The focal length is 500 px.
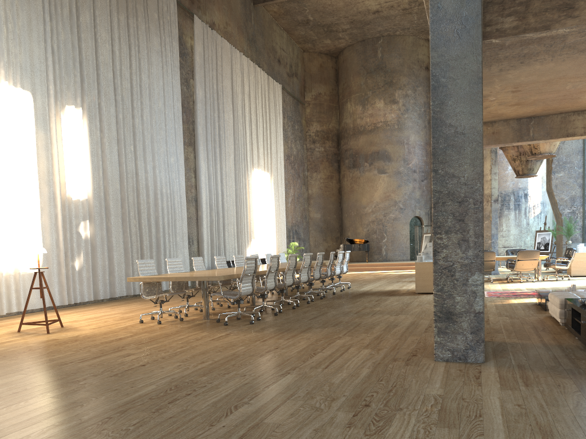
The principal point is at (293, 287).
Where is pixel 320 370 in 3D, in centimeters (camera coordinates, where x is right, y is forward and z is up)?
(25, 455, -75)

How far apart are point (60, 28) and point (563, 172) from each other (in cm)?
1525

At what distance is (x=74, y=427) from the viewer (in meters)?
3.24

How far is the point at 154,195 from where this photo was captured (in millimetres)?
13930

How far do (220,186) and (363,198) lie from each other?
1060 centimetres

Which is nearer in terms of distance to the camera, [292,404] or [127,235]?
[292,404]

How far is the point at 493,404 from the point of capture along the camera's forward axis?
11.2 ft

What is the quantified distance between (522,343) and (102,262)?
9659mm

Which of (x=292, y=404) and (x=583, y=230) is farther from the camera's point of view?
(x=583, y=230)

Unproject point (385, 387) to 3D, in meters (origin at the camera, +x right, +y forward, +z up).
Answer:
(0.72, 3.92, -0.78)

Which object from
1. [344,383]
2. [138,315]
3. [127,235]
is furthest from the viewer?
[127,235]

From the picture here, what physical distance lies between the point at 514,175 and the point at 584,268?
393 inches

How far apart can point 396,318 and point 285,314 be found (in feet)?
6.34

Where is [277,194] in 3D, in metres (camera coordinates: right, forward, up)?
(-0.70, 22.51, 4.18)

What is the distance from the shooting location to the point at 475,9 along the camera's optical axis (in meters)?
4.39

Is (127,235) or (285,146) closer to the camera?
(127,235)

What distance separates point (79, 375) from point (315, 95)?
25095mm

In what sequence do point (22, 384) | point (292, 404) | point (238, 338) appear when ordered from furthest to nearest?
point (238, 338)
point (22, 384)
point (292, 404)

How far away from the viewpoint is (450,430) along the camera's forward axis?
2.96 meters

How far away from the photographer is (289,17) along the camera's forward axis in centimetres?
2265

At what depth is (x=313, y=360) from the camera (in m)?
4.96

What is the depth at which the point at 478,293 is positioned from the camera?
4565 millimetres

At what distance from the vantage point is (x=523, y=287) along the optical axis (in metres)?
12.2
